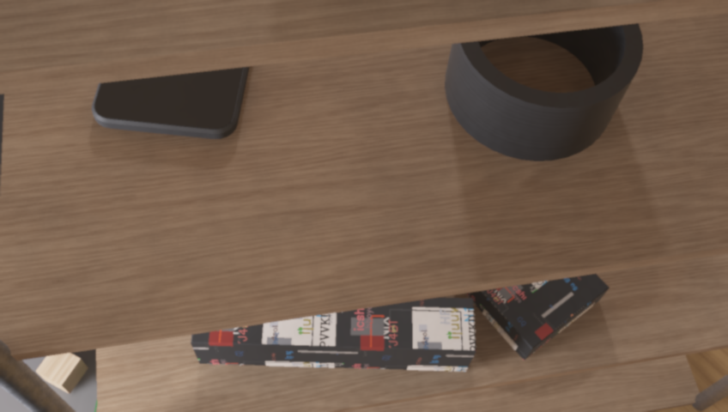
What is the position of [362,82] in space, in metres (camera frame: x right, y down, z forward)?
(-0.001, -0.068, 0.444)

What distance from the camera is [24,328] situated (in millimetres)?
369

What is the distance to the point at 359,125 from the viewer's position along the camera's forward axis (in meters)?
0.431

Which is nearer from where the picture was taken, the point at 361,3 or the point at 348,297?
the point at 361,3

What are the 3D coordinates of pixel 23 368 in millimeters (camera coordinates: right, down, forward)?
(-160, 76, 378)

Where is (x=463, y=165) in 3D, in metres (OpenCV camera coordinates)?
(0.052, -0.021, 0.422)

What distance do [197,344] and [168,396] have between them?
53mm

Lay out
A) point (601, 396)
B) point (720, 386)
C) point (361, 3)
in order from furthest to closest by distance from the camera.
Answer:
1. point (601, 396)
2. point (720, 386)
3. point (361, 3)

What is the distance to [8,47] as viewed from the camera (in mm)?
205

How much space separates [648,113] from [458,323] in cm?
18.5

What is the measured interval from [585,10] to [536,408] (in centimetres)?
59.2

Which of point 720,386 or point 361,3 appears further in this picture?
point 720,386

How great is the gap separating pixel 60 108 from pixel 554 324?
348 mm

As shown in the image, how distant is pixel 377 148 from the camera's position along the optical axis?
0.424 metres

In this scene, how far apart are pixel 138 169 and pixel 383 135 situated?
5.04 inches

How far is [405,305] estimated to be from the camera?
1.775 ft

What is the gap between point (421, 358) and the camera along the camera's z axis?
54.2 cm

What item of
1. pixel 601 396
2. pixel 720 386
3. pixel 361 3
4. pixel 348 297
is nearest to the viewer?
pixel 361 3

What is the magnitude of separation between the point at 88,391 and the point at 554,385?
0.436 meters

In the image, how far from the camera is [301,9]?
0.215 meters

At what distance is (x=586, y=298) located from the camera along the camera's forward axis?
1.870ft

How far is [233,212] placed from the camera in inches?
15.83
